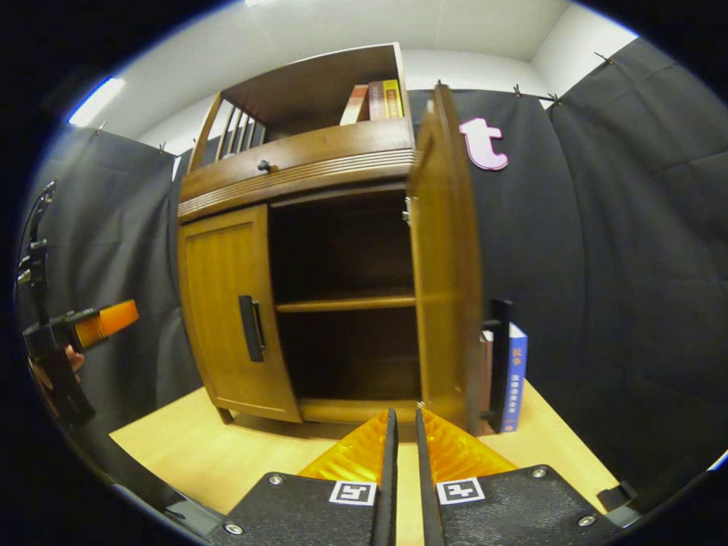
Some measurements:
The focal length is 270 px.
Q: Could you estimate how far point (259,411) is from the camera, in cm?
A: 54.1cm
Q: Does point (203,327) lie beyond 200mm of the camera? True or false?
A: true
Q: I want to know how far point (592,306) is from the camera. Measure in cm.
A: 76.7cm
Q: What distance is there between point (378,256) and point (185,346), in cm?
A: 108.5cm
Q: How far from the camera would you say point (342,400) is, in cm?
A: 61.1cm
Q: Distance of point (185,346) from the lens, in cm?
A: 106.6cm
